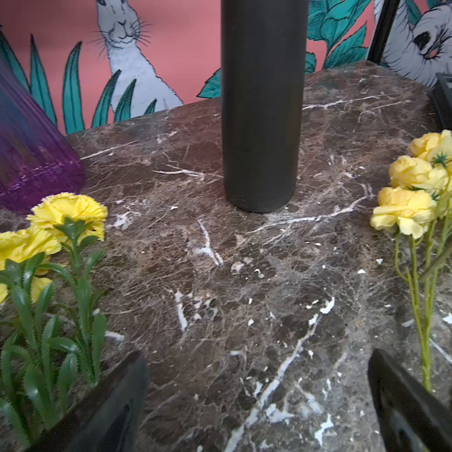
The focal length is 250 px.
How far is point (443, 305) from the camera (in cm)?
26.0
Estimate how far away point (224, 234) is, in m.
0.311
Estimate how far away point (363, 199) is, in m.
0.356
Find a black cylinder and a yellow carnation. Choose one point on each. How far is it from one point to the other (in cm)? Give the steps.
Black cylinder: pixel (263, 25), depth: about 19.6 cm
Yellow carnation: pixel (406, 209), depth: about 27.6 cm
Offset in the image plane: about 20.5 cm
Depth offset = 27.6 - 19.6 = 8.0 cm
Distance = sqrt(offset in the image plane^2 + depth offset^2) = sqrt(20.5^2 + 8.0^2) = 22.0 cm
